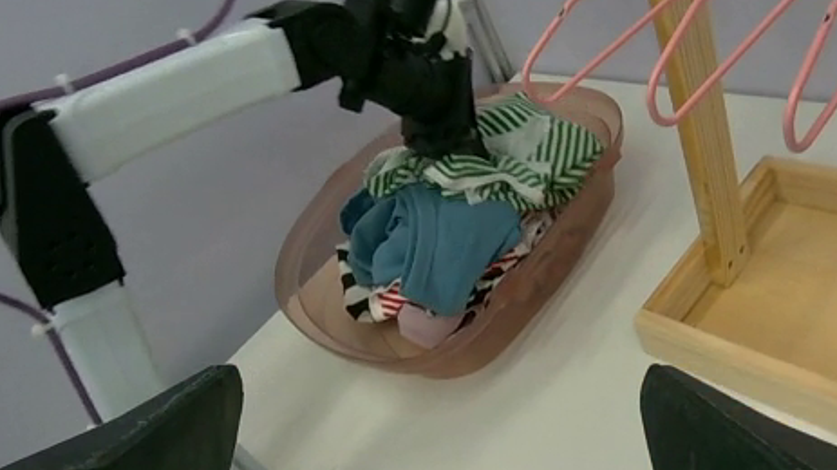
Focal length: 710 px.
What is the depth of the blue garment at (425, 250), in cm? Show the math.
Physical size ≈ 12.2 cm
Edge pixels: (415, 302), (438, 190)
Apparent size = √((438 - 415)² + (302 - 190)²) = 114 px
Distance from the camera = focal length · physical size / apparent size = 710 · 12.2 / 114 = 76.0 cm
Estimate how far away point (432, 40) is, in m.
0.629
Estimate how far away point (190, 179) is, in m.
0.885
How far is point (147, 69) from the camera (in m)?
0.481
